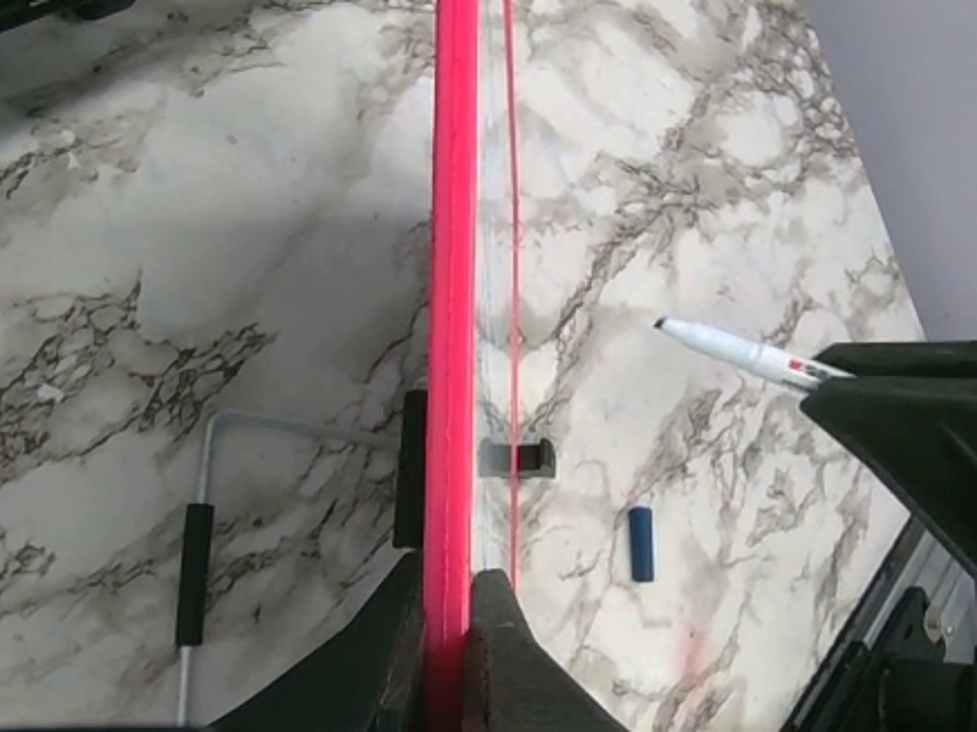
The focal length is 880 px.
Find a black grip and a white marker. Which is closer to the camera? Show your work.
Black grip: at (200, 513), depth ≈ 33.6 cm
White marker: at (763, 361), depth ≈ 25.3 cm
Compare the depths: 25.3 < 33.6
Answer: white marker
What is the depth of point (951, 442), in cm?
24.3
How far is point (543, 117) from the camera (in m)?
0.479
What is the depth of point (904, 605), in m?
0.685
